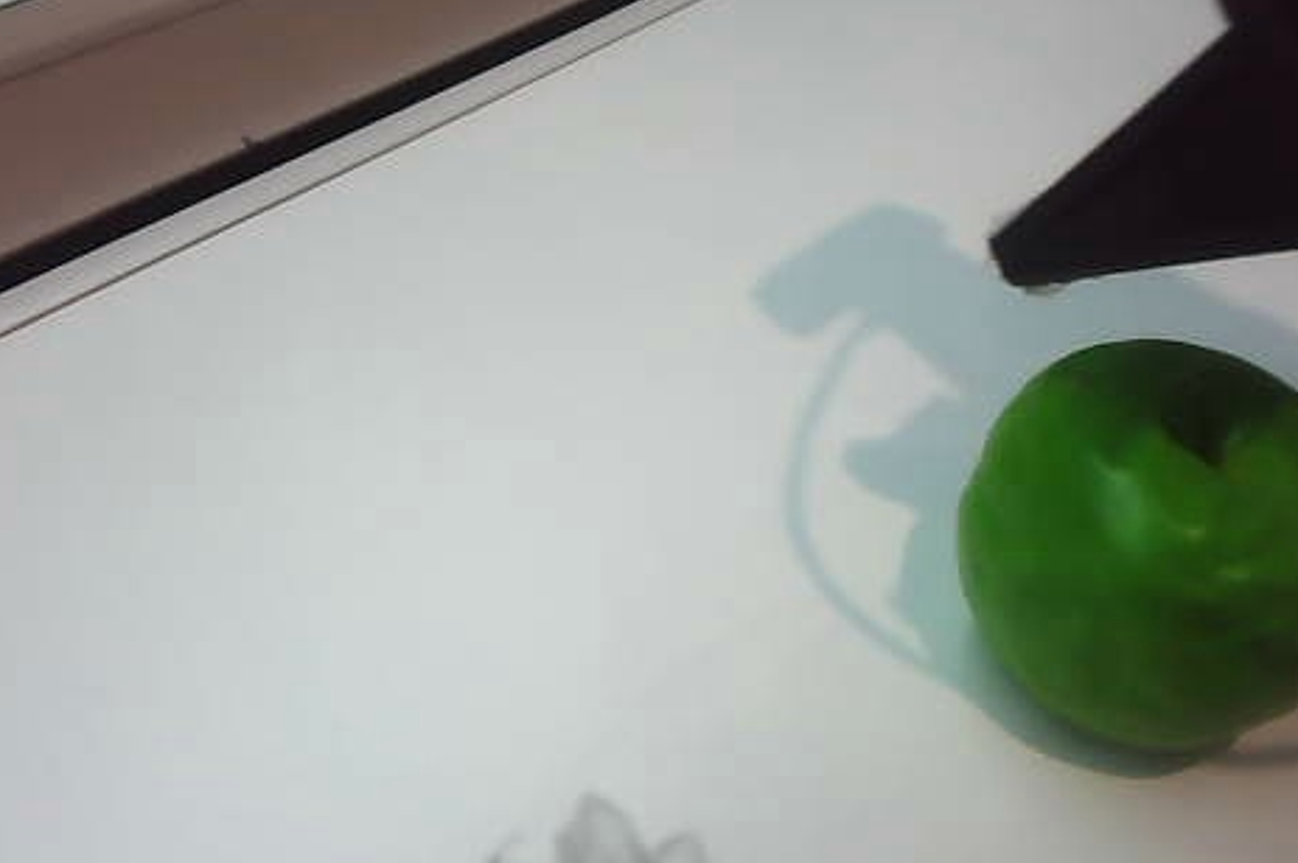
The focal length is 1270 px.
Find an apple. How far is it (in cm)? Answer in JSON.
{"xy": [1176, 544], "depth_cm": 22.6}
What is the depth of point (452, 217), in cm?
38.3
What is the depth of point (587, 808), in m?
0.250
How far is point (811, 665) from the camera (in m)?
0.279
